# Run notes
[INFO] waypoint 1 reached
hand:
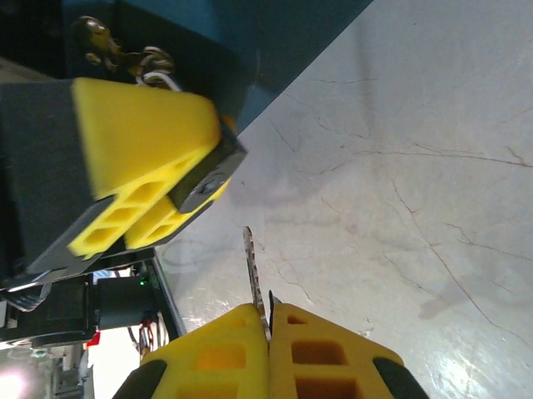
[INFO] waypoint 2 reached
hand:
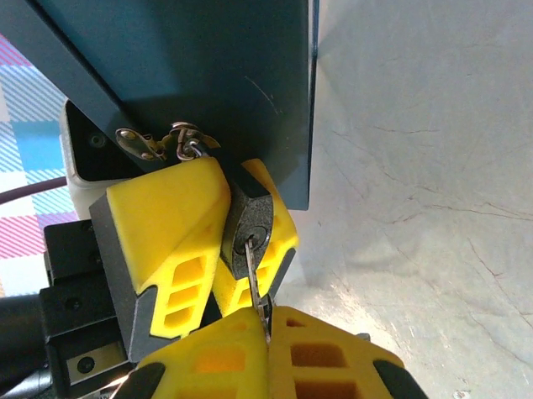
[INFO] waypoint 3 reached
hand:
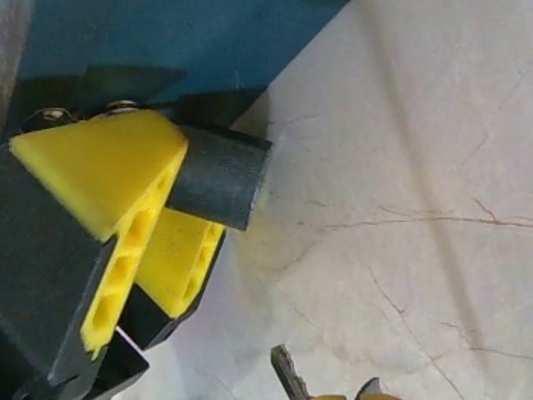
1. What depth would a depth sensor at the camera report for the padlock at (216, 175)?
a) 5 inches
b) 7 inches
b) 7 inches
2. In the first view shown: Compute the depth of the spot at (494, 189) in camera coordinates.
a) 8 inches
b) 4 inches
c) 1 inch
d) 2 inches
b) 4 inches
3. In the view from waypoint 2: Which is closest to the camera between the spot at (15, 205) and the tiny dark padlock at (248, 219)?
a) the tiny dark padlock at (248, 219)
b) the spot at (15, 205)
a) the tiny dark padlock at (248, 219)
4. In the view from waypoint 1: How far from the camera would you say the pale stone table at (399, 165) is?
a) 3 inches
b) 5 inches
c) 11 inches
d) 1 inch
b) 5 inches
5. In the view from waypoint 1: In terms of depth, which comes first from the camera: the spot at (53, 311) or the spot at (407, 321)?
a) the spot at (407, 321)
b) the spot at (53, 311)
a) the spot at (407, 321)
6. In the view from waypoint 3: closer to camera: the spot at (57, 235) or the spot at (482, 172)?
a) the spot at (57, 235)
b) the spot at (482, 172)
b) the spot at (482, 172)
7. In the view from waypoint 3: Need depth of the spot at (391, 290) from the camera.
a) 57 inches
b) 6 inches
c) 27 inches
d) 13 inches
b) 6 inches
